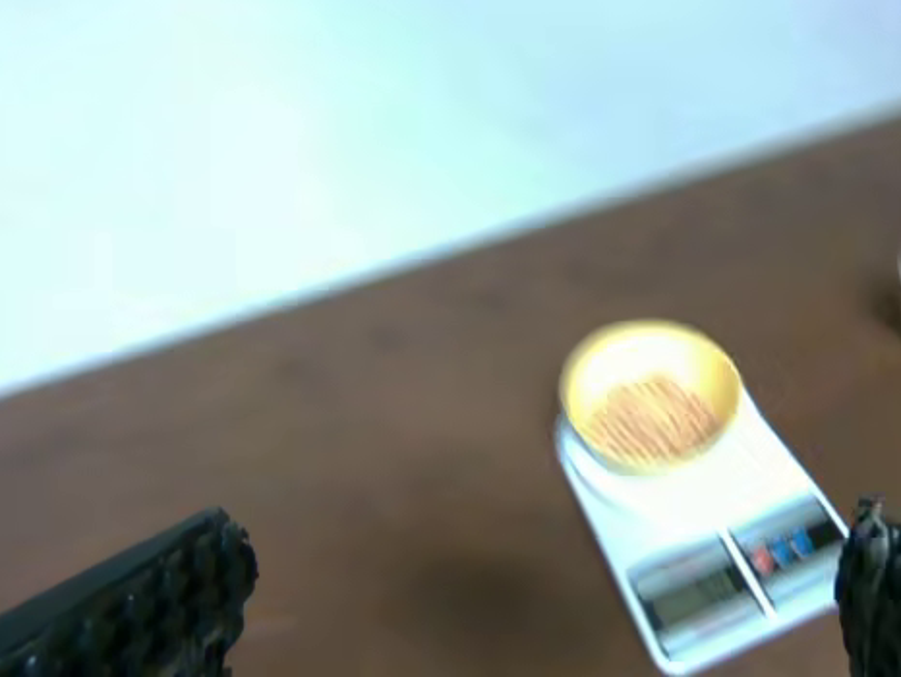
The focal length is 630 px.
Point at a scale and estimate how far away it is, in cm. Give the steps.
Pixel: (720, 532)
Edges: (605, 556), (800, 465)
Apparent span = sqrt((800 - 605)**2 + (556 - 465)**2) = 215 px
True span ~ 15.7 cm
Distance from the camera = focal length * true span / apparent span = 630 * 15.7 / 215 = 46.0 cm
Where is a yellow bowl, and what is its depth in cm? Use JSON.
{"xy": [629, 351], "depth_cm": 47.4}
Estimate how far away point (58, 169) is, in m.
0.51
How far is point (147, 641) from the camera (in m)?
0.08
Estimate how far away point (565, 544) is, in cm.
45.3
